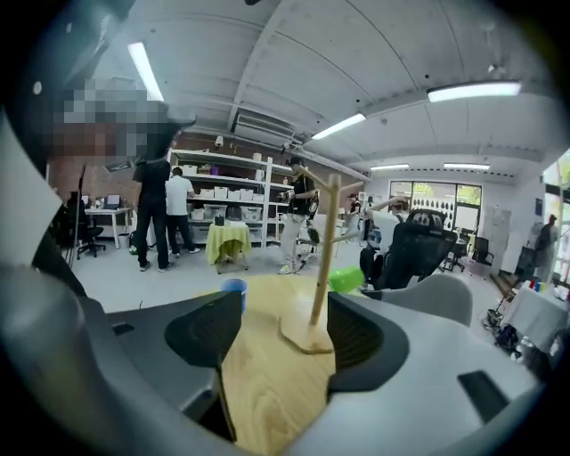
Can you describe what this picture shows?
A wide-angle gripper view shows a wooden stand with pegs and a couple of cups on a wooden tabletop, with people, shelves and chairs in the room behind.

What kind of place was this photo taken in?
An indoor workshop or lab space

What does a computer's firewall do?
It monitors network traffic and blocks connections that its rules don't allow.

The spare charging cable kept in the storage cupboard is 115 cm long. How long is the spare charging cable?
115 cm

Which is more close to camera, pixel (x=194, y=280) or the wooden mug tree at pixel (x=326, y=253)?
wooden mug tree at pixel (x=326, y=253)

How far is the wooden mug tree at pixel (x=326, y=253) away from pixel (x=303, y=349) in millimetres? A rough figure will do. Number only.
202

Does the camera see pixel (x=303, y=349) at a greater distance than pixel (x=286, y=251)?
no

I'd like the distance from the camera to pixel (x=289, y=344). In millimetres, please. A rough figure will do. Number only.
230

